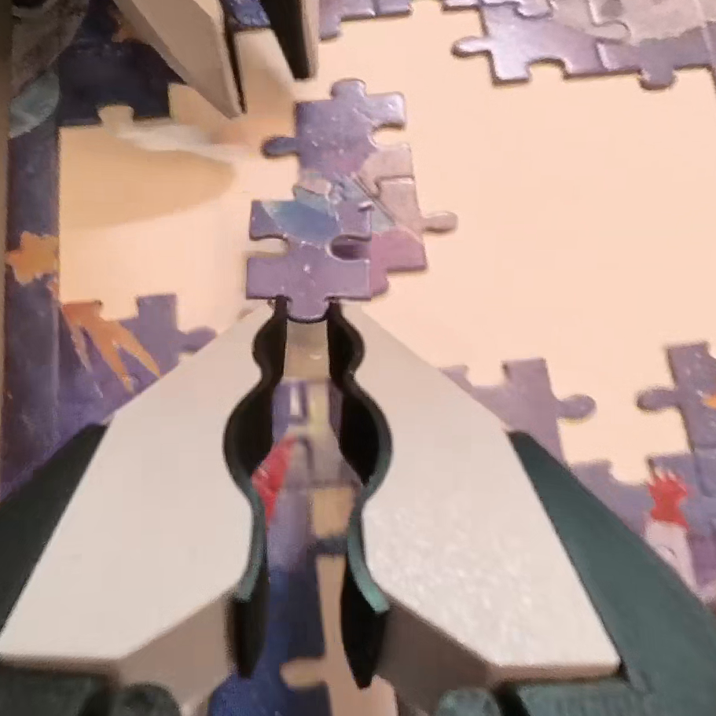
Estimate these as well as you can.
depth of the point at (x=497, y=457): 9.1 cm.
distance from camera to the point at (x=353, y=79): 18.5 cm.
extra depth of the point at (x=255, y=25) over the point at (x=390, y=519): 10.8 cm.
the point at (x=255, y=25) to the point at (x=497, y=457) dist: 15.7 cm.
depth to the point at (x=456, y=596): 7.1 cm.
lens-to-point at (x=687, y=330) distance: 17.1 cm.
the point at (x=372, y=16) range from camera: 19.1 cm.
